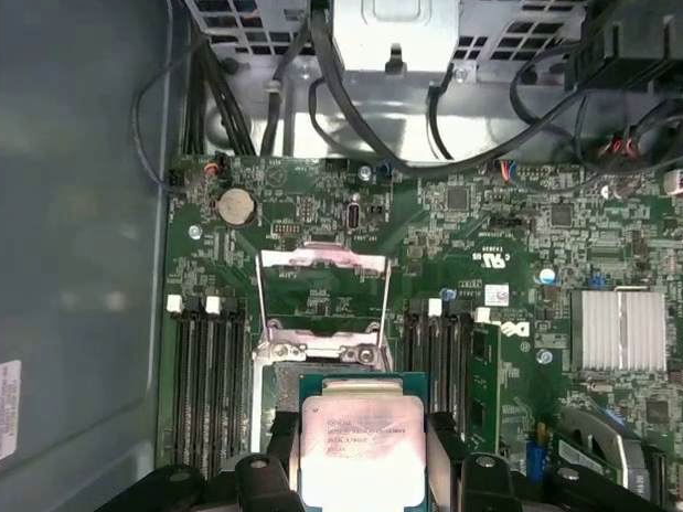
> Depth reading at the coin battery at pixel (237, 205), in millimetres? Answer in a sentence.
The distance from the camera to the coin battery at pixel (237, 205) comes out to 240 mm.
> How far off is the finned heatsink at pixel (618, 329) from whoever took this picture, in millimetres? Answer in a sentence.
The z-distance from the camera to the finned heatsink at pixel (618, 329) is 226 mm.
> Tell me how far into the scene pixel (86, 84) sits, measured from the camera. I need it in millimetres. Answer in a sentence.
In this image, the depth of pixel (86, 84) is roughly 168 mm.
